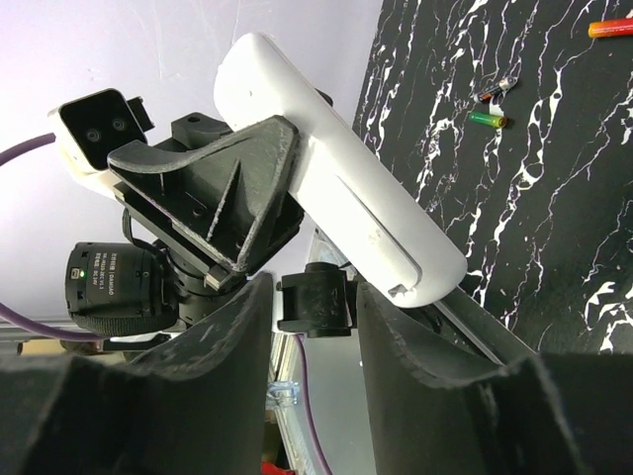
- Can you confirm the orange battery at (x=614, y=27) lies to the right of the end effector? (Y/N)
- Y
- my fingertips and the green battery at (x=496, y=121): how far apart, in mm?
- 310 mm
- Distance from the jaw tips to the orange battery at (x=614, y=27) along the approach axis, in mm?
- 211 mm
